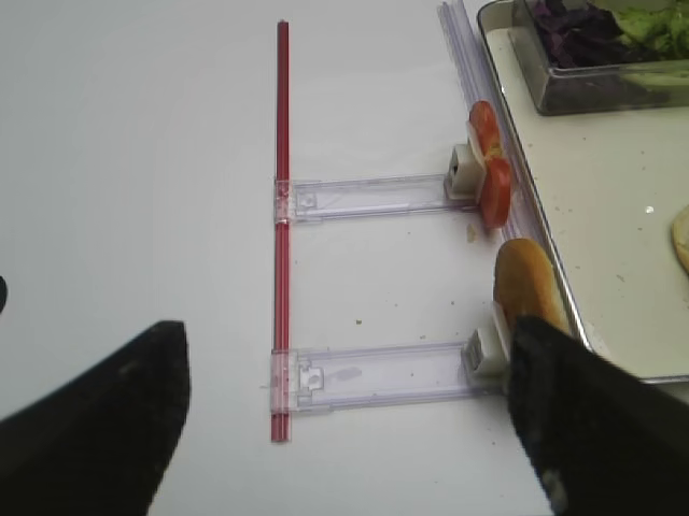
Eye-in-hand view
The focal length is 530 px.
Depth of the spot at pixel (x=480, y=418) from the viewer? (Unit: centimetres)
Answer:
The camera is 30.2 centimetres from the spot at pixel (x=480, y=418).
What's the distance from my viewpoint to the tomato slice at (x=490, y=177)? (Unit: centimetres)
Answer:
It's roughly 33.1 centimetres from the lens.
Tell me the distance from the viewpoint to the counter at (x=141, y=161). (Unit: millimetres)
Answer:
398 millimetres from the camera.
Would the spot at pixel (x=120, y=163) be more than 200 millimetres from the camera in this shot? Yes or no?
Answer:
Yes.
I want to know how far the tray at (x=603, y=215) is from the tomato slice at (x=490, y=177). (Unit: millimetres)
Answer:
Roughly 97 millimetres in a straight line.
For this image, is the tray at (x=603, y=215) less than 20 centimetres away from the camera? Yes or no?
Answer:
No.
